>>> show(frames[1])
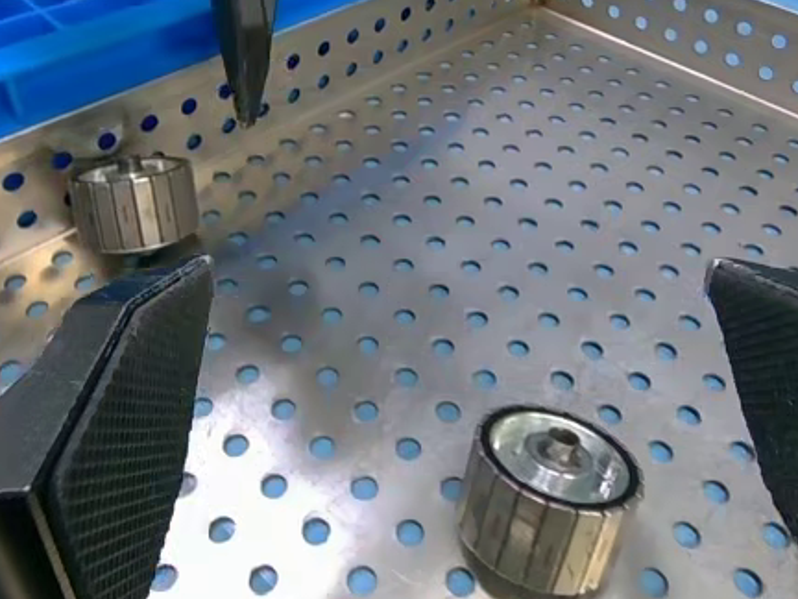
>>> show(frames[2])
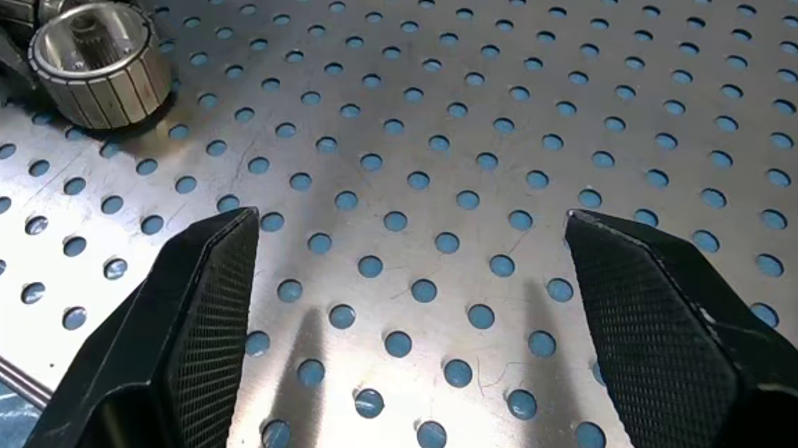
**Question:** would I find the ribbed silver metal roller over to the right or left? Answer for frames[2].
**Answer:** left

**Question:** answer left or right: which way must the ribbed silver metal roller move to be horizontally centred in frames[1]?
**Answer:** left

